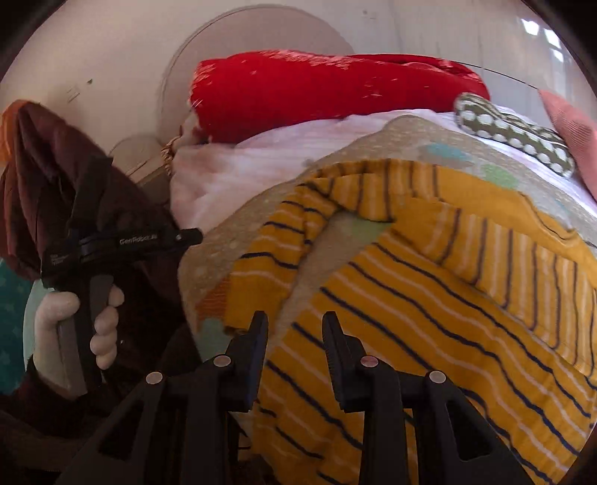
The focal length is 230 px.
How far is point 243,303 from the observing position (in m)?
0.210

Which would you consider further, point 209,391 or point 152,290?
point 152,290

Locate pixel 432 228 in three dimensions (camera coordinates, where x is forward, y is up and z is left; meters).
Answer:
(0.222, 0.032, -0.155)

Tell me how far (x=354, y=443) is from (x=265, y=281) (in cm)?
16.4

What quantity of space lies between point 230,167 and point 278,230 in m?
0.308

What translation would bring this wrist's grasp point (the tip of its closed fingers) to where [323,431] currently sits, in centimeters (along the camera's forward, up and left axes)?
(0.4, -9.3, -2.1)

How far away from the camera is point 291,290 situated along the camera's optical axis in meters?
0.229

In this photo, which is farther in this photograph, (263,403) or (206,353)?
(206,353)

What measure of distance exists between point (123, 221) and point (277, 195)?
9.46 inches

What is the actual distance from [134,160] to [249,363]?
141.8cm

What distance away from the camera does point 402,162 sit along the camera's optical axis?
0.322 meters

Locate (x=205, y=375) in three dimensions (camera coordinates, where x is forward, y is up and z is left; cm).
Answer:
(6.7, -4.1, 3.0)

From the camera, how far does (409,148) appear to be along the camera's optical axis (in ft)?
1.286

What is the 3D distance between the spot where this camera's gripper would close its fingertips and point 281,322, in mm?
86

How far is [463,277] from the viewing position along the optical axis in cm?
18.0

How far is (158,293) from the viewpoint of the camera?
1.046 ft

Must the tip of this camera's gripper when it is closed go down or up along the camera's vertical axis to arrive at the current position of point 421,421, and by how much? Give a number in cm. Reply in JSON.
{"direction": "down", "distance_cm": 1.9}

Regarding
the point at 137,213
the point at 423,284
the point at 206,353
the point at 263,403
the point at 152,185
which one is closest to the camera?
the point at 263,403

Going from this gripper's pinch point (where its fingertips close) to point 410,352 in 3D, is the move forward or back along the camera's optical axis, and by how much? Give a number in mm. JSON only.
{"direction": "forward", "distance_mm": 20}

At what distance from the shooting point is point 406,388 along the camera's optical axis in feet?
0.213

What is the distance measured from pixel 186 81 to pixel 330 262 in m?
1.293

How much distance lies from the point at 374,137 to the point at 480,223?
0.329 metres

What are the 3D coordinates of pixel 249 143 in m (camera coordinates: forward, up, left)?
(0.573, 0.313, 0.123)

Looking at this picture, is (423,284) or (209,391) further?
(423,284)

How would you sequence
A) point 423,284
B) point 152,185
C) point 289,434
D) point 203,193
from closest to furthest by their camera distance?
point 289,434, point 423,284, point 203,193, point 152,185

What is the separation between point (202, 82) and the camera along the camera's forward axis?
0.498m

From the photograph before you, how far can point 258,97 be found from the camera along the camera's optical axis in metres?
0.519
